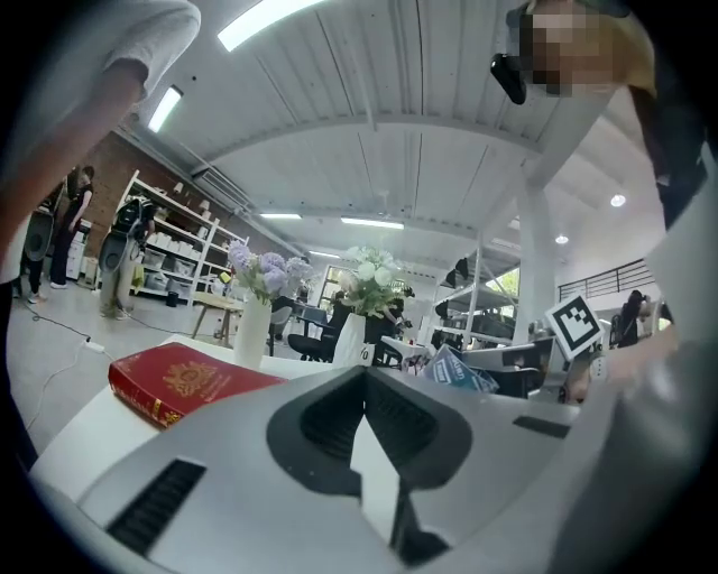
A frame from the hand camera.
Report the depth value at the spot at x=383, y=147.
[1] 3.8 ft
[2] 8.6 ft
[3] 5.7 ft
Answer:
[3]
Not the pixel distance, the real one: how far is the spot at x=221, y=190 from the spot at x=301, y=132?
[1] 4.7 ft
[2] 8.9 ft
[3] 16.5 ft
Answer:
[2]
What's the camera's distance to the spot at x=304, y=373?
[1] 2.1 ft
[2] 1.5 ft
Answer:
[2]
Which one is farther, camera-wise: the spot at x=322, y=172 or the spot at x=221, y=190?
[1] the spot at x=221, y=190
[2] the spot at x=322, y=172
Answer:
[1]
